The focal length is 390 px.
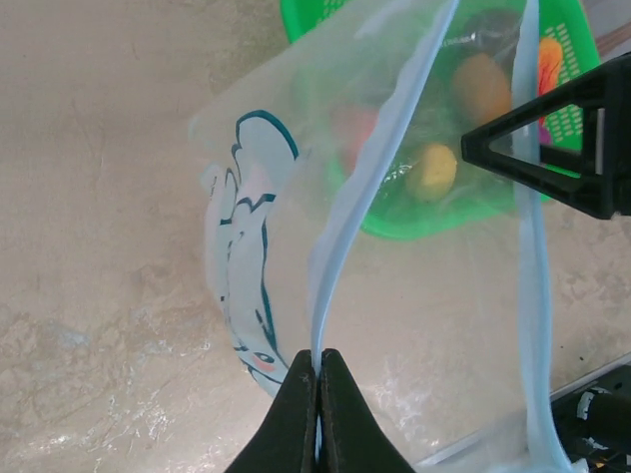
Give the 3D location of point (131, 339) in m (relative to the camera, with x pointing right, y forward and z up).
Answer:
(-0.155, 0.324, -0.087)

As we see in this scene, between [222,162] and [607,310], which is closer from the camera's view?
[222,162]

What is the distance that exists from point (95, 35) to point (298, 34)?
0.190 meters

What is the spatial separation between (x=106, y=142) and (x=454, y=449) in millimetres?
468

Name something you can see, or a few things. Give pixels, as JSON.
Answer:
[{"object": "zipper", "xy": [347, 212]}]

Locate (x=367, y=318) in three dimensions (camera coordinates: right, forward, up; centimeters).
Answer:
(5.4, 40.7, -8.6)

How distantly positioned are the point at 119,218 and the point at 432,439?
1.260 feet

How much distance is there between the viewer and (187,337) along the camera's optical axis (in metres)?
0.341

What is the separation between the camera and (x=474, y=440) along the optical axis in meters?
0.434

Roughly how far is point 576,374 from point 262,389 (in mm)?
415

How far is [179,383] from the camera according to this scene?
33.3 centimetres

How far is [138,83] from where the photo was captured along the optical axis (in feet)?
1.164

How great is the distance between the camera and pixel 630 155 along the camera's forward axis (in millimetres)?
156

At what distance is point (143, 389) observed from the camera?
1.058ft

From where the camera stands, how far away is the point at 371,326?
407mm

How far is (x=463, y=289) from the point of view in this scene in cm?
45.6

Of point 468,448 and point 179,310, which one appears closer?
point 179,310

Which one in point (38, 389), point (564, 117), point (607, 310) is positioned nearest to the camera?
point (38, 389)
